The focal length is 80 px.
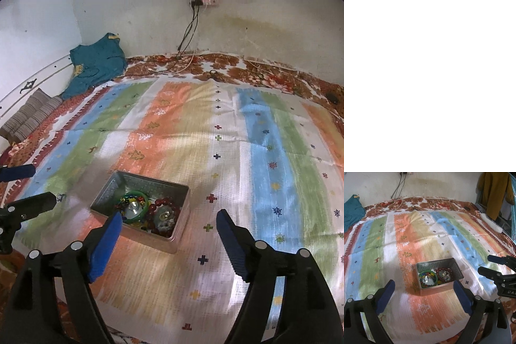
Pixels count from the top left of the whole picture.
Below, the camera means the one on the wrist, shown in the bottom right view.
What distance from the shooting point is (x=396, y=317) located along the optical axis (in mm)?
182

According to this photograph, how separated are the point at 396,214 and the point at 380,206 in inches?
13.21

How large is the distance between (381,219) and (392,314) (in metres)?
0.644

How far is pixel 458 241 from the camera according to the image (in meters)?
0.459

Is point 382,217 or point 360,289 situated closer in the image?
point 360,289

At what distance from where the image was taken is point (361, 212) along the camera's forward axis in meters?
0.524

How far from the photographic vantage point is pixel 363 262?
0.920 feet

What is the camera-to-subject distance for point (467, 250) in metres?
0.430

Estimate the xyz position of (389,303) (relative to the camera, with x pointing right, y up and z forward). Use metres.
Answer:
(-0.128, -0.146, 0.206)

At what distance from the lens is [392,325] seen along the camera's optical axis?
0.160 metres

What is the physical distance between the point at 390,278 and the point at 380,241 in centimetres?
23.2

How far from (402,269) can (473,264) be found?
1.084 feet

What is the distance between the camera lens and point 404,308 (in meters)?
0.205

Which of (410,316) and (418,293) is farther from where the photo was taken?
(418,293)

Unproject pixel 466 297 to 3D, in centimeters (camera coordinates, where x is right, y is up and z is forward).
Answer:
(4.1, -4.3, 7.5)

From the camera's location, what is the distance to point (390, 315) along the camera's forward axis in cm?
18.1

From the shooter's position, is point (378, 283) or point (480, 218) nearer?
point (378, 283)
